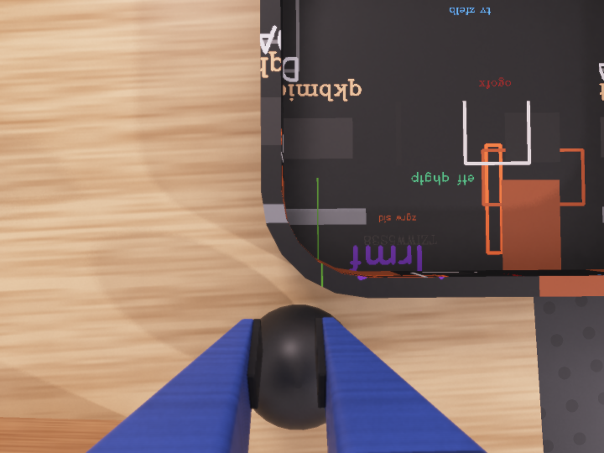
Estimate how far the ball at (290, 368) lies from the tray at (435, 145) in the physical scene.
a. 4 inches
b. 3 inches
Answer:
a. 4 inches
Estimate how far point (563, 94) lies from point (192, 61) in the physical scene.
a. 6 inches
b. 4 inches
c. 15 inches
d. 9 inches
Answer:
a. 6 inches
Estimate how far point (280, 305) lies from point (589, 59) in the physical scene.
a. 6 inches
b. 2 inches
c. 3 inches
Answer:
a. 6 inches
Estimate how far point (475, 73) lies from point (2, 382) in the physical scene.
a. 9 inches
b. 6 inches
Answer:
a. 9 inches
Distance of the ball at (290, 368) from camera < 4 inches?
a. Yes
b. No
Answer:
b. No
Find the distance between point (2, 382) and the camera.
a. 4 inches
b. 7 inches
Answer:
b. 7 inches
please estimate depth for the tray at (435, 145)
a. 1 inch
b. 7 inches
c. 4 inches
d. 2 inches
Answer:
b. 7 inches
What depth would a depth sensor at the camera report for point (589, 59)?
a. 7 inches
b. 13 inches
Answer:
a. 7 inches
